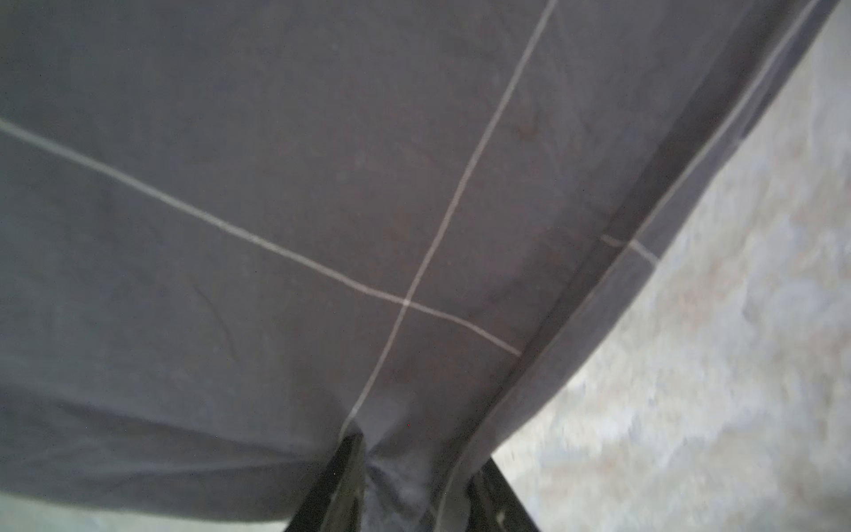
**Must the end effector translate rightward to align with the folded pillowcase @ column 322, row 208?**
no

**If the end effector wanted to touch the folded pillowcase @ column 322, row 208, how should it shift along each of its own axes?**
0.025 m to the left, 0.067 m up, 0.012 m forward

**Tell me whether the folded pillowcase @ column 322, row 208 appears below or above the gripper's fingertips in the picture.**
above

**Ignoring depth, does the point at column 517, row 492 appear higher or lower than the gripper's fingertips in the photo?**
lower

